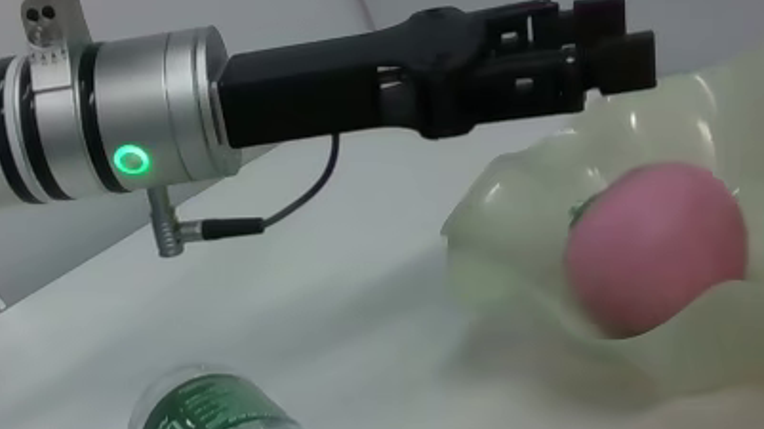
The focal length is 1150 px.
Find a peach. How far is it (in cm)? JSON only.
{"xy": [656, 245], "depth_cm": 41.6}
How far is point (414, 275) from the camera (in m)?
0.588
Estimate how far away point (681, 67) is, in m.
0.642
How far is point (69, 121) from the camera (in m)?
0.413
